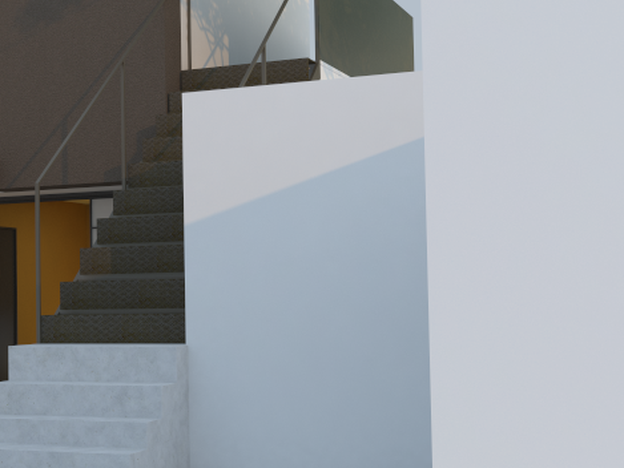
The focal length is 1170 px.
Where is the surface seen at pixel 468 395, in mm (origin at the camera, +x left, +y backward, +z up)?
(-309, -2353, -321)

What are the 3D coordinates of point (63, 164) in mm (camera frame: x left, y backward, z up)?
(2085, -9731, 586)

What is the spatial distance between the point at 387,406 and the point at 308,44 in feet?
23.1

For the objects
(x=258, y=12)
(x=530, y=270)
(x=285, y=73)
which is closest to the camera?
(x=530, y=270)

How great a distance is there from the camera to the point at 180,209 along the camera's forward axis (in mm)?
8304

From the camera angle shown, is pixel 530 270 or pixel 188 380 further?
pixel 188 380

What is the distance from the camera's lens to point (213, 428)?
6877 millimetres

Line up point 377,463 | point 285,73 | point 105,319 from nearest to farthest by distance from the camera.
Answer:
point 377,463 → point 105,319 → point 285,73

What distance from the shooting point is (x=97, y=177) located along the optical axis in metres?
9.62

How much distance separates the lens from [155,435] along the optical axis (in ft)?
21.3

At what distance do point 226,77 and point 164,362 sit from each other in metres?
3.40

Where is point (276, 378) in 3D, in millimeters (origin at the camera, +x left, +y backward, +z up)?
(209, -6766, -832)

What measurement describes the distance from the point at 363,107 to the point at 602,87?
4399 mm

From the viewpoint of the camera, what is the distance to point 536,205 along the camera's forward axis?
7.63ft

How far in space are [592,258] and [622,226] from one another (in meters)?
0.08

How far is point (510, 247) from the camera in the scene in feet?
7.67

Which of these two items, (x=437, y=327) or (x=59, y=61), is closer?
(x=437, y=327)

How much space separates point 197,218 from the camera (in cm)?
697

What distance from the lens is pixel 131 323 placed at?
23.9 feet

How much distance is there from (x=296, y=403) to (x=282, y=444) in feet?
0.83

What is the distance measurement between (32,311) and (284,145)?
6.40 metres

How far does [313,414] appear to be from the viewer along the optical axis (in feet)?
21.9

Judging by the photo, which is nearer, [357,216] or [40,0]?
[357,216]
